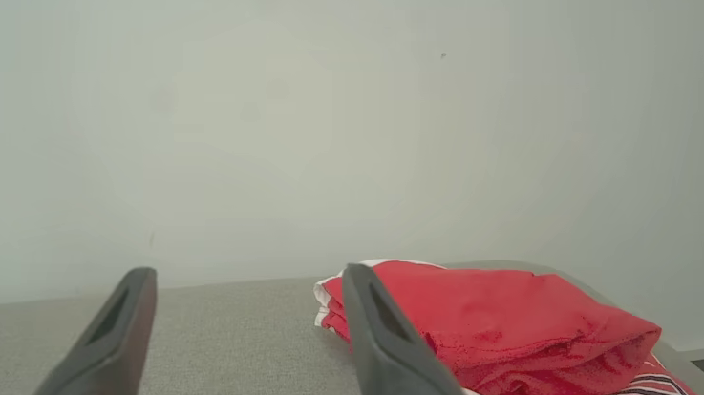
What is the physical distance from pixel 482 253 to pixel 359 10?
1.189 ft

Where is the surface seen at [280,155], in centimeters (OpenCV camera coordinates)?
(-9.2, -5.5, 60.1)

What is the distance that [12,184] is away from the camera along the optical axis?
54.0 cm

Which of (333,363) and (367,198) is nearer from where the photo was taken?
(333,363)

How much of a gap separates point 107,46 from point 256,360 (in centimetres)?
41.1

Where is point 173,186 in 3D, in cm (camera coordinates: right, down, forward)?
(-23.1, -1.7, 58.4)

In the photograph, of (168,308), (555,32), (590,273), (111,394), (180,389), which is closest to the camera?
(111,394)

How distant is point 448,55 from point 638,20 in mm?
229

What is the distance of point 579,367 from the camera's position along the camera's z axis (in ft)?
0.965

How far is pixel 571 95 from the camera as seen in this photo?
653mm

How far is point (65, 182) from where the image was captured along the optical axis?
1.817 feet

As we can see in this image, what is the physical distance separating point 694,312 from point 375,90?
62.6 centimetres

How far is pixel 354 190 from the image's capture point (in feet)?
2.078

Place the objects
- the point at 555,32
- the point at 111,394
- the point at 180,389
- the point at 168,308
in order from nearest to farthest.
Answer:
1. the point at 111,394
2. the point at 180,389
3. the point at 168,308
4. the point at 555,32

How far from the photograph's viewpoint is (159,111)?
0.557 meters

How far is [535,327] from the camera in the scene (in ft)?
0.922

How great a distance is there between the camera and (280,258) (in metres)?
0.639

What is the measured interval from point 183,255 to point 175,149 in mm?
146

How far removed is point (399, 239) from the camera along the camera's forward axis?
0.666m

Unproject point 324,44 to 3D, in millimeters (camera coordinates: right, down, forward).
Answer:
(-35, -178, 577)

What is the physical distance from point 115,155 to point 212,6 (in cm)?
21.2

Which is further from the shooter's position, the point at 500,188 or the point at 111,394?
the point at 500,188
